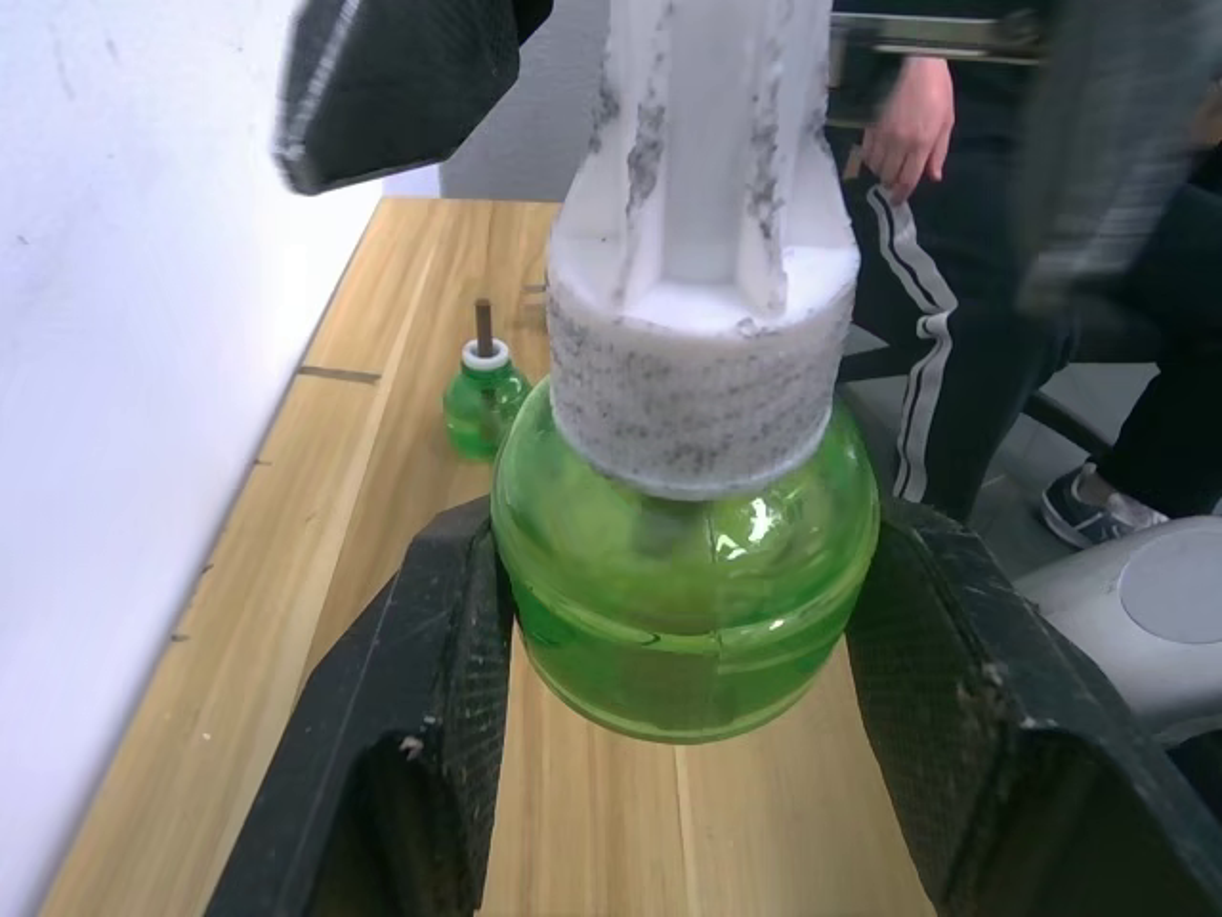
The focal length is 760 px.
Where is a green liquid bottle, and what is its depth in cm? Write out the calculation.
Pixel: (680, 619)
Edge pixels: (499, 551), (860, 584)
Size in the image = √((860 - 499)² + (584 - 551)²) = 363 px
Real size ≈ 3.6 cm
Distance = focal length × real size / size in the image = 760 × 3.6 / 363 = 7.5 cm
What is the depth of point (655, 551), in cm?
6.6
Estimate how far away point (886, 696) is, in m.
0.075
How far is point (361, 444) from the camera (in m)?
0.374
